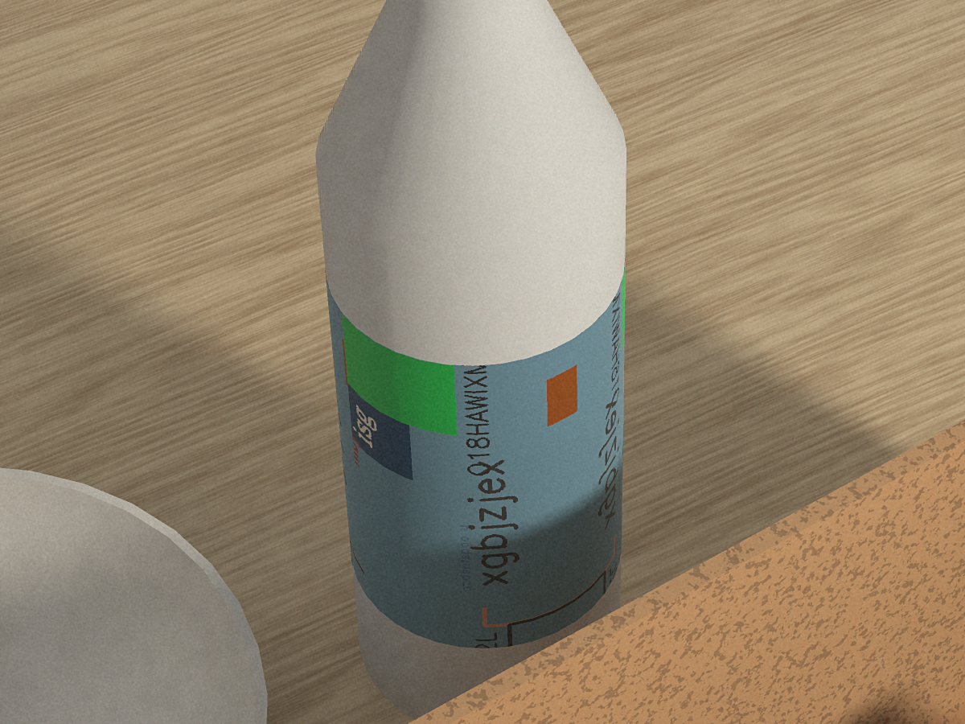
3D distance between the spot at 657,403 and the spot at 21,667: 8.4 inches
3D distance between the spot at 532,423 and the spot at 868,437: 7.7 inches
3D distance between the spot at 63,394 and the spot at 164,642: 5.0 inches
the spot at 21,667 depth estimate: 32.3 inches
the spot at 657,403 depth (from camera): 35.2 inches
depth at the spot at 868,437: 34.7 inches
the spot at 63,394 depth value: 35.6 inches
